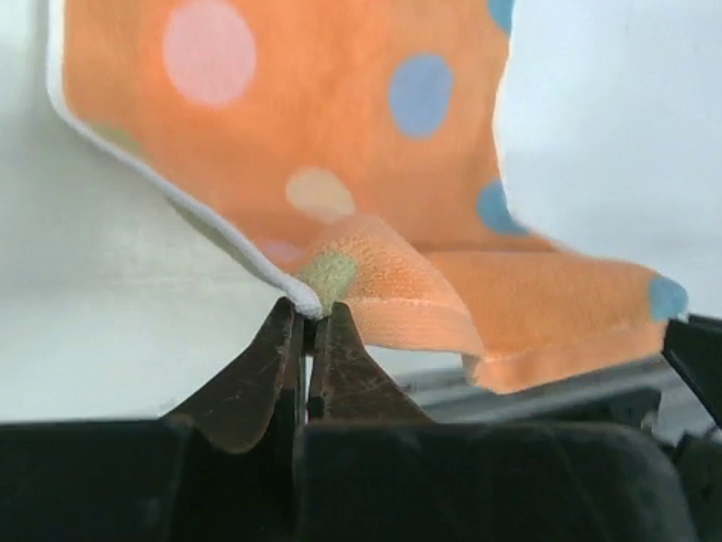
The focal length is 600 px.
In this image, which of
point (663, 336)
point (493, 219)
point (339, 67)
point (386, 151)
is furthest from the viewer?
point (493, 219)

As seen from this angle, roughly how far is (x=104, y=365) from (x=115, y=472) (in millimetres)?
257

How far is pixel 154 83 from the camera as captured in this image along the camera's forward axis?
24.6 cm

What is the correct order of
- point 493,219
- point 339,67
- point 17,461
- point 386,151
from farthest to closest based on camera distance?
point 493,219 → point 386,151 → point 339,67 → point 17,461

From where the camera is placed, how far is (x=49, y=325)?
248 mm

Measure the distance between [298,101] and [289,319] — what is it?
0.19 meters

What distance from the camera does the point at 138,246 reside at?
260mm

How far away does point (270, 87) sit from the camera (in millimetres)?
276

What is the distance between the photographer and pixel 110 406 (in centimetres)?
27.3

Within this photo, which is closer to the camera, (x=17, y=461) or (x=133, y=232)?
(x=17, y=461)

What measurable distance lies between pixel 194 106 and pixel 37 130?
0.212 feet

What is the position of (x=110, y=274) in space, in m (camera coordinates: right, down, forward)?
(-0.109, 0.001, 0.257)

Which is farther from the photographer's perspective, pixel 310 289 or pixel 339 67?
pixel 339 67

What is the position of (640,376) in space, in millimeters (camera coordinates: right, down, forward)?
(250, 94, 546)

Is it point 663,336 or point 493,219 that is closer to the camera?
point 663,336

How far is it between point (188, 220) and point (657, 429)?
1.574ft

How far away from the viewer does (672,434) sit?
0.57m

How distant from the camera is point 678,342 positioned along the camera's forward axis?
0.805 ft

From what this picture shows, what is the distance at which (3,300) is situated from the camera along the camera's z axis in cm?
23.5

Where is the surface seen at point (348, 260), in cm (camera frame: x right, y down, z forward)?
(-0.3, -0.3, 15.1)

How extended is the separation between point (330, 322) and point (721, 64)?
512mm

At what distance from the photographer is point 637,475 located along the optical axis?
1.29 inches
